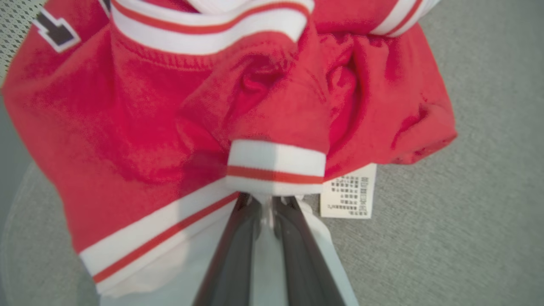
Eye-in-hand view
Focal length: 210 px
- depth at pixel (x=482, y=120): 134 mm
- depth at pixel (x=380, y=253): 115 mm
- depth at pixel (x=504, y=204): 128 mm
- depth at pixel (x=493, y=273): 123 mm
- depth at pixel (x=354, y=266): 113 mm
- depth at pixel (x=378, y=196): 118 mm
